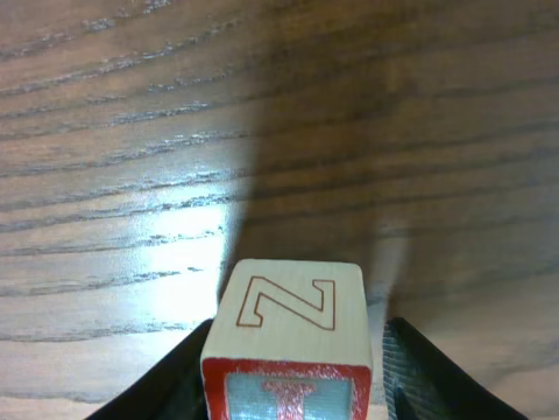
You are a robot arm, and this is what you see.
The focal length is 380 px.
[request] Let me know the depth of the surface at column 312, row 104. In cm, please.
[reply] 7.2 cm
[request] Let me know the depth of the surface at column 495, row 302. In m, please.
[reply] 0.087 m
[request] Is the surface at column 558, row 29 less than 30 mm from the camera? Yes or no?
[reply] No
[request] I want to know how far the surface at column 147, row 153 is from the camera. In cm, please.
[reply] 8.1 cm
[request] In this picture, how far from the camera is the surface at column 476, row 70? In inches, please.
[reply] 2.6 in
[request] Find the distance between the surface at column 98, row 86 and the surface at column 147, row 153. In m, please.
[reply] 0.015 m
